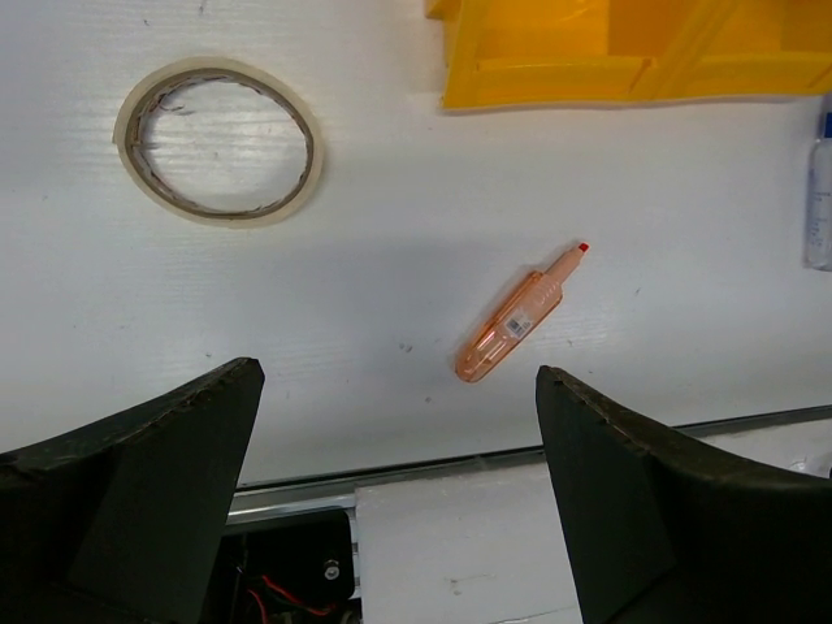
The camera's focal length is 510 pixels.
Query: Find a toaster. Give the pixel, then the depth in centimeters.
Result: I don't see any toaster in this image.
